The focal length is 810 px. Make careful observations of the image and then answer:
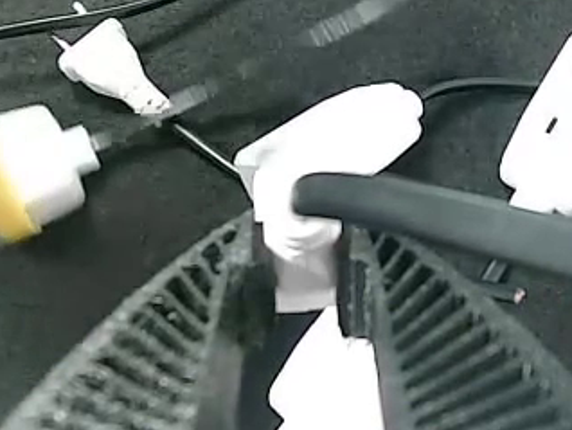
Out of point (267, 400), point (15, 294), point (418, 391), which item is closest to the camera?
point (418, 391)

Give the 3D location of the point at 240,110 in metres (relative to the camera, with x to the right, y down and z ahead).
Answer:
(-0.015, -0.034, 0.265)

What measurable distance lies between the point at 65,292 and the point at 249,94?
0.082 m

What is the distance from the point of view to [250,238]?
0.131 meters

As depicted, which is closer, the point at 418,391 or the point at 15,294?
the point at 418,391

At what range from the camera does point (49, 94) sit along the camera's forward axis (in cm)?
27.7

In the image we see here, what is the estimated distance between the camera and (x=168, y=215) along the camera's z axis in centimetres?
25.4

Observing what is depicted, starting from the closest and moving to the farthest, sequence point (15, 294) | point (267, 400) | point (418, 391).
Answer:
point (418, 391) → point (267, 400) → point (15, 294)

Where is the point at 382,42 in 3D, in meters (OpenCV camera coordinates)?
(0.032, -0.058, 0.269)

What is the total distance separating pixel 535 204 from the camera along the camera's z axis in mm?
231

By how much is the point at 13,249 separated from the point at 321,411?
11.1 cm

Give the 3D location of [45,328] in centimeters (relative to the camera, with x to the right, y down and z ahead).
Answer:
(-6.8, 3.2, 24.6)

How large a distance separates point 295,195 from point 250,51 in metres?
0.157

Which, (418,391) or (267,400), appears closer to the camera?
(418,391)

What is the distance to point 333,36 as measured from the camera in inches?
10.70

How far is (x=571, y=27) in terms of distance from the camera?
26.0cm

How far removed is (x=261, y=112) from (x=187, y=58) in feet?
0.112

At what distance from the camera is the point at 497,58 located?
26.0 cm

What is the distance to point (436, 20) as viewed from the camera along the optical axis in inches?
10.59

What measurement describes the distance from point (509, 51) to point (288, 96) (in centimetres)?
7.5

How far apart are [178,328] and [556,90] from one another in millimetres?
159

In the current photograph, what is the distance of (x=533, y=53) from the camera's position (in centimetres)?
25.9
